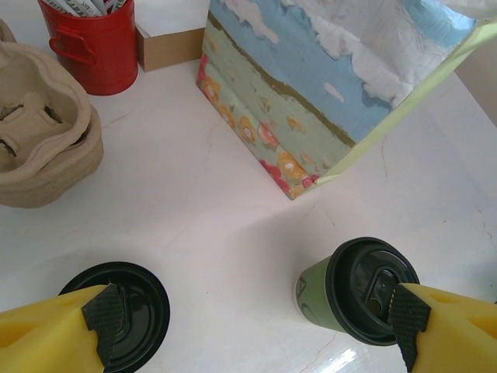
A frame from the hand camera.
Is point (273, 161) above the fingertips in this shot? yes
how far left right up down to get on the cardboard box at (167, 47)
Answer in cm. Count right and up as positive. -10.9, 6.4
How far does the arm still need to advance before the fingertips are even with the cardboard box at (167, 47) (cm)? 35.8
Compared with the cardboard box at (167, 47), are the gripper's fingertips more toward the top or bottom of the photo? bottom
